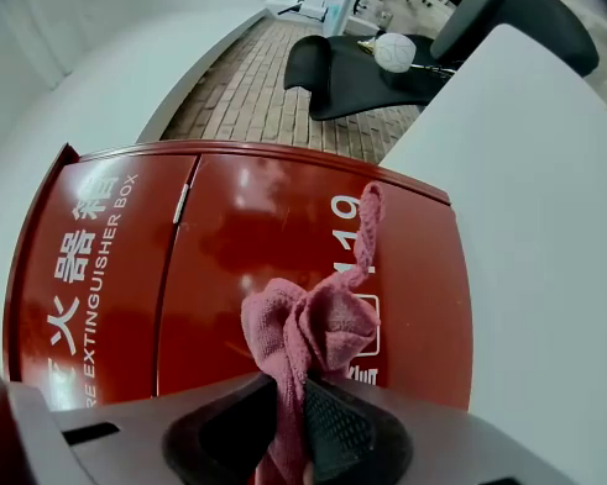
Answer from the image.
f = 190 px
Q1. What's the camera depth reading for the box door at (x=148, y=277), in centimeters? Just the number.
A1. 10.6

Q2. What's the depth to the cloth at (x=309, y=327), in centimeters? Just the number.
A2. 9.6

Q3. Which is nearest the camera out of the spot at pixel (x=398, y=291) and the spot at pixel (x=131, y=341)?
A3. spot at pixel (x=131, y=341)

